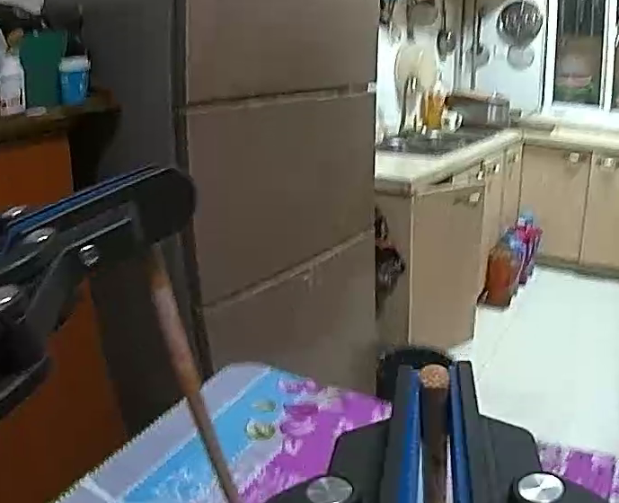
- Tell me how far into the scene the point at (225, 381) sits, measured from the camera. Report lengths in metres. Return JSON.
- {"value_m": 0.793}
- Tell me how far into the scene the point at (574, 231) sits, measured from the camera. Report lengths in metres. Return JSON.
- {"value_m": 2.832}
- Tell me how far into the scene the point at (27, 437) sits, measured from the camera. Report lengths in metres. Return JSON.
- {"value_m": 0.946}
- Tell me how far into the scene the point at (369, 197) sits, measured from the camera. Report lengths in metres. Return JSON.
- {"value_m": 1.323}
- Tell me how far into the scene the point at (136, 286) sits, measured from the camera. Report lengths in metres. Return JSON.
- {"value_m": 1.091}
- Tell me how far into the scene the point at (564, 23) sits, measured from the camera. Report lengths in metres. Return JSON.
- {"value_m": 2.986}
- I'd like to know the distance between the point at (574, 231) and the point at (564, 23). Report lengths in metres. Return JSON.
- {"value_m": 1.353}
